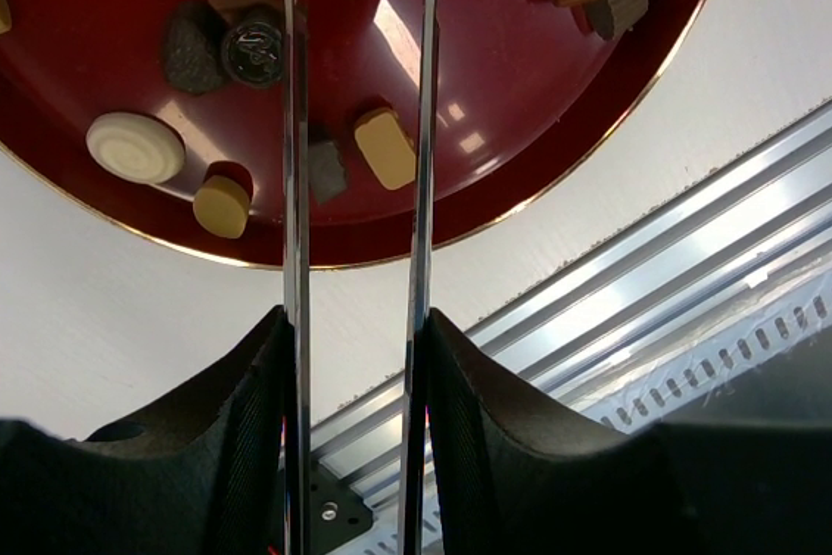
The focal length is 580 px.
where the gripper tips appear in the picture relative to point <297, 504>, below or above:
above
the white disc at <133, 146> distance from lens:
9.1 inches
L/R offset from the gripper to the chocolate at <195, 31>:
left by 2.3 inches
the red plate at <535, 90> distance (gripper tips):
5.9 inches
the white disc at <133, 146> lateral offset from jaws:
left by 3.5 inches
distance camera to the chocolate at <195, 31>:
8.3 inches
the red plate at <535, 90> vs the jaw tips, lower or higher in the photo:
higher
